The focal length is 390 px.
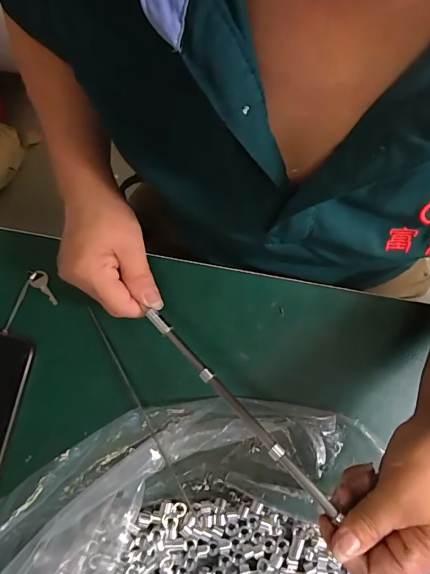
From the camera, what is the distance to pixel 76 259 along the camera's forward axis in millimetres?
318

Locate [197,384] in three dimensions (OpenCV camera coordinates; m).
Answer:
(-0.016, 0.094, 0.370)

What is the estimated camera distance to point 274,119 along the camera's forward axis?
0.703 ft

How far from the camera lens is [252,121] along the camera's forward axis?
20.2 cm

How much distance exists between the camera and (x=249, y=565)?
1.066 ft

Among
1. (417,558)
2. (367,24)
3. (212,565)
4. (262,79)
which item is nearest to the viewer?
(367,24)

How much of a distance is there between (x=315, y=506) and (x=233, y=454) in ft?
0.28

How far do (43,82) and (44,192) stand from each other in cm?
99.3

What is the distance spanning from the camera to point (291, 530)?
333mm

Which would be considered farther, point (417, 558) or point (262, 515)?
point (262, 515)

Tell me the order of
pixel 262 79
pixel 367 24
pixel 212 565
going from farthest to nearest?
pixel 212 565, pixel 262 79, pixel 367 24

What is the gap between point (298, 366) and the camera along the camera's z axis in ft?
1.23

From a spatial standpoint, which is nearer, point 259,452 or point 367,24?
point 367,24

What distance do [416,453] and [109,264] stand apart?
26.3cm

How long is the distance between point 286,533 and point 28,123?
4.248 ft

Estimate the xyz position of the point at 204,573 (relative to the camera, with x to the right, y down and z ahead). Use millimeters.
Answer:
(-9, 250, 326)

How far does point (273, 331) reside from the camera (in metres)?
0.38

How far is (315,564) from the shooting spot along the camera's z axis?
324mm

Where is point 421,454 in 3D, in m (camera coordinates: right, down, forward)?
(0.134, 0.109, 0.239)

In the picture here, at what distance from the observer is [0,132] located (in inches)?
45.44

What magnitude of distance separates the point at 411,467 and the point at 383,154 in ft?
0.63

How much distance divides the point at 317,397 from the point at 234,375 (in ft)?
0.27
